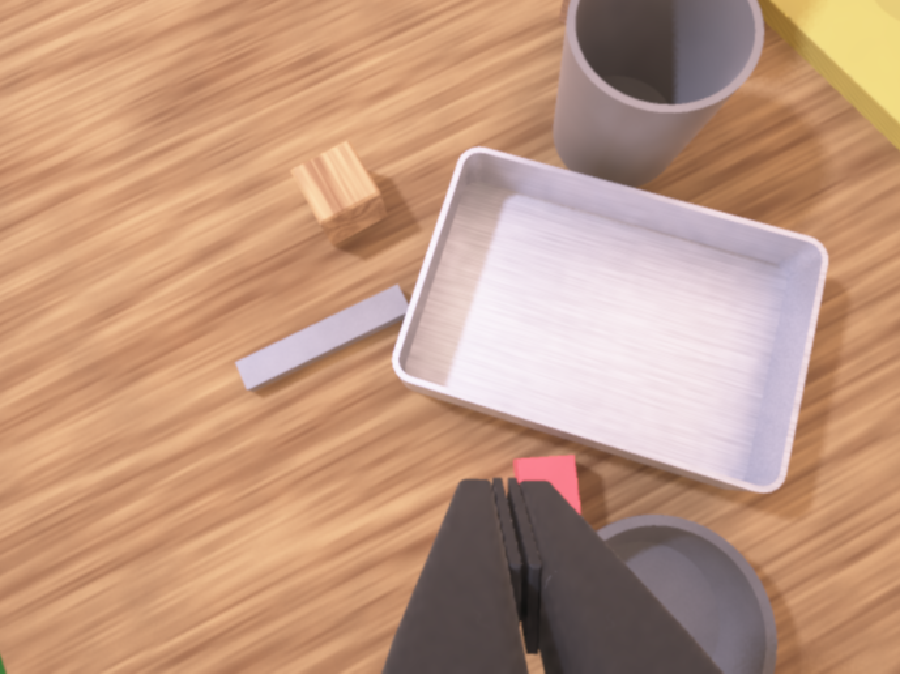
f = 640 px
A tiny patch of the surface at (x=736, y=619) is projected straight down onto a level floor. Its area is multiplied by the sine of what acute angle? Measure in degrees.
29 deg.
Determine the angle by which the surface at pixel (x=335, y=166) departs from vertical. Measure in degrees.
90 deg.
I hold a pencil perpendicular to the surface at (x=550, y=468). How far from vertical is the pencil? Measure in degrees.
0 deg.
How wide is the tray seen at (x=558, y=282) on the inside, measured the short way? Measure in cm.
10.7 centimeters.
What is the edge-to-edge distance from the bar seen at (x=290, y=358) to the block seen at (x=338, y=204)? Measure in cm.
3.5 centimeters.
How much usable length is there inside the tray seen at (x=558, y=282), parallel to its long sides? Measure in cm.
16.0 centimeters.
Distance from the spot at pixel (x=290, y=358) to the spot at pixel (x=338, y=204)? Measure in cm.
7.4 centimeters.
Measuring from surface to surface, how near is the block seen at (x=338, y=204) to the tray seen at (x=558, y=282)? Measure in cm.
3.0 centimeters.
